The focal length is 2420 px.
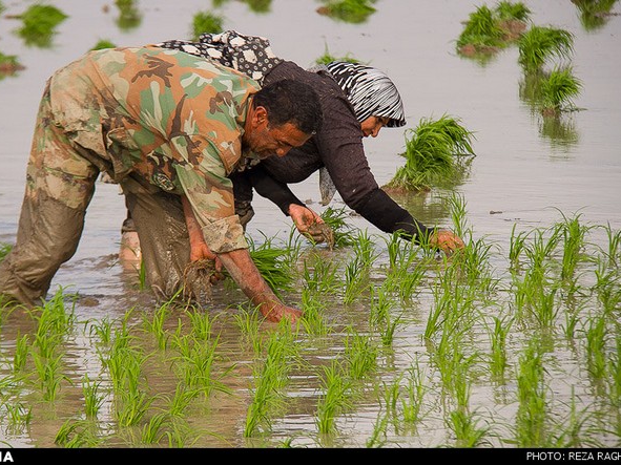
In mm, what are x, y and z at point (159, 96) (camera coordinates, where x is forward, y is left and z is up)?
(11726, 734, 662)

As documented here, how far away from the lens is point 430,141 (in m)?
19.7

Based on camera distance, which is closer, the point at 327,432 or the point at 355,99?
the point at 327,432

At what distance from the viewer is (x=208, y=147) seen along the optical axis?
1138 cm

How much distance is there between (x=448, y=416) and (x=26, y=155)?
1223 centimetres

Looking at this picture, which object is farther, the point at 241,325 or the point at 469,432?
the point at 241,325

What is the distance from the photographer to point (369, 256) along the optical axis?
48.8 ft

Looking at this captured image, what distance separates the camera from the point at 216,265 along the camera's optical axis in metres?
14.1

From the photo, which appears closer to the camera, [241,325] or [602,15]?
[241,325]

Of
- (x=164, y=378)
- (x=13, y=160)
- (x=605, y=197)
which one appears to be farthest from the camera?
(x=13, y=160)

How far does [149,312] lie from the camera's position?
538 inches

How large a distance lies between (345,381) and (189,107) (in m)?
1.54

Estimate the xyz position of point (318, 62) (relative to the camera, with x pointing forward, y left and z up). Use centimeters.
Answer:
(2655, -9, 187)

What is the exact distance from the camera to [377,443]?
378 inches

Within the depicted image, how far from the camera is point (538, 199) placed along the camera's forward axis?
1839 centimetres

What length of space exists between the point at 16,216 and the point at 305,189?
269 centimetres

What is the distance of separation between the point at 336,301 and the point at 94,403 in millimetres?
3950

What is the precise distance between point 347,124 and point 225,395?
327 centimetres

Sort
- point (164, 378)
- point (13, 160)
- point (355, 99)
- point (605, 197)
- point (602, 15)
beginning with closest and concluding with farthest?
1. point (164, 378)
2. point (355, 99)
3. point (605, 197)
4. point (13, 160)
5. point (602, 15)

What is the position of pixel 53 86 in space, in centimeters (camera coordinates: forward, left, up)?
(1231, 131, 74)

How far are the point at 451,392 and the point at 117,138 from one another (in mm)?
2410

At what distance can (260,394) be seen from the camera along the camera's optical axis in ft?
32.9

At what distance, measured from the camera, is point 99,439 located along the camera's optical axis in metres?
9.64
